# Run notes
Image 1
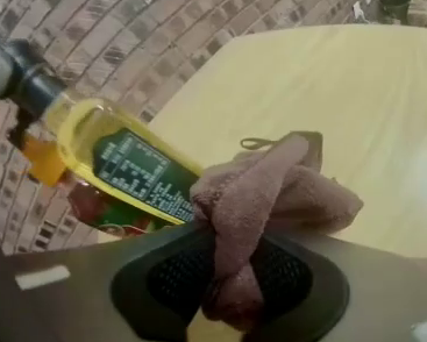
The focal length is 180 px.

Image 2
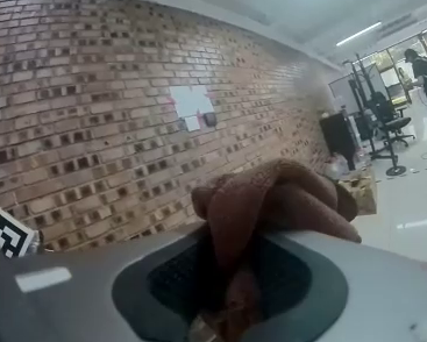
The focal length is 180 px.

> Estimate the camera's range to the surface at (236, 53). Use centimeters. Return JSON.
{"value_cm": 146.5}
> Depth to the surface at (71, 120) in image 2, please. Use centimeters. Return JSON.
{"value_cm": 70.5}
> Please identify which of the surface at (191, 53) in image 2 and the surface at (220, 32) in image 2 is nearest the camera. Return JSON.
{"value": "surface at (191, 53) in image 2"}
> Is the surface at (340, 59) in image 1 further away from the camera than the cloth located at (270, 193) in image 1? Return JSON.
{"value": true}
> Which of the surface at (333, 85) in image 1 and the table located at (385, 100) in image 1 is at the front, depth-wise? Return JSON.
{"value": "table located at (385, 100) in image 1"}
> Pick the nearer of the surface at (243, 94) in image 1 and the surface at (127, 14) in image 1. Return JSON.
{"value": "surface at (243, 94) in image 1"}
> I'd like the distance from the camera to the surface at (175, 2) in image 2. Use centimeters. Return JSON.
{"value_cm": 108.6}
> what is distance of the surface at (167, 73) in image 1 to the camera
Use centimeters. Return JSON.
{"value_cm": 45.3}
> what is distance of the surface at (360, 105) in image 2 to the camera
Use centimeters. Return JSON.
{"value_cm": 215.8}
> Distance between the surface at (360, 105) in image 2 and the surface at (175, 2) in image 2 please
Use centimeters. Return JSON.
{"value_cm": 301.2}
